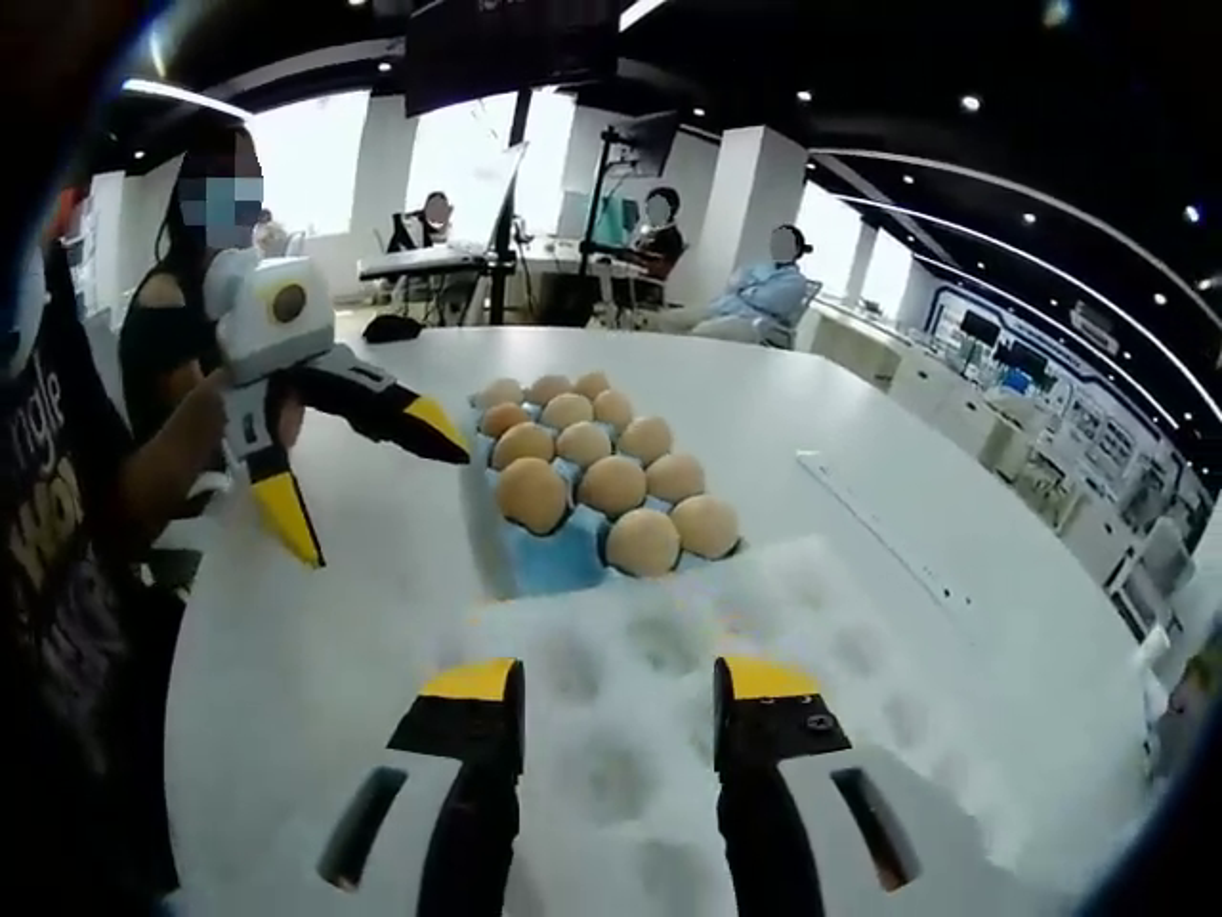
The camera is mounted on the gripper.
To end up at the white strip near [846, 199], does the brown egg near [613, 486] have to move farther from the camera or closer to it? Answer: farther
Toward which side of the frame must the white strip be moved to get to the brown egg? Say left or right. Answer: left
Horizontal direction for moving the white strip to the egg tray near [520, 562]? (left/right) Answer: left
